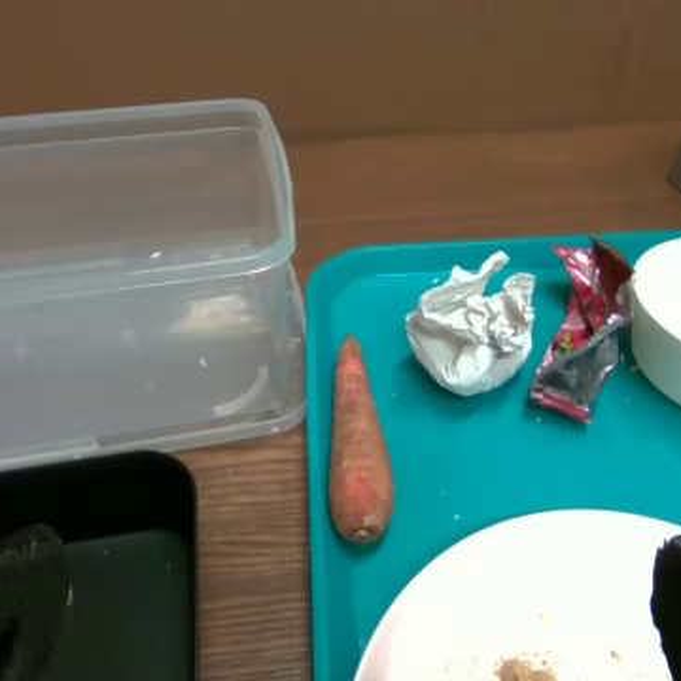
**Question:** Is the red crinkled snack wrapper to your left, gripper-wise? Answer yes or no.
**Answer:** no

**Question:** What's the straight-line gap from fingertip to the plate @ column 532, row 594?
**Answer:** 16.3 centimetres

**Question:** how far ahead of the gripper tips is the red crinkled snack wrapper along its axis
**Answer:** 19.1 centimetres

